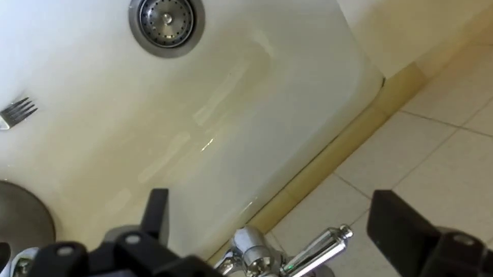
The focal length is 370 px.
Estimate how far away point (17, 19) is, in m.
0.516
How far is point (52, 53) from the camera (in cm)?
54.0
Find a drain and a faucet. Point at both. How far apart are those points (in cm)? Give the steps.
Drain: at (166, 8), depth ≈ 55.4 cm
Faucet: at (270, 269), depth ≈ 30.2 cm
Difference in the image plane ≈ 33.2 cm
Depth difference = 55.4 − 30.2 = 25.2 cm
Distance = √(difference in the image plane² + depth difference²) = √(33.2² + 25.2²) = 41.7 cm
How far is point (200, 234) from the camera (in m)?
0.540
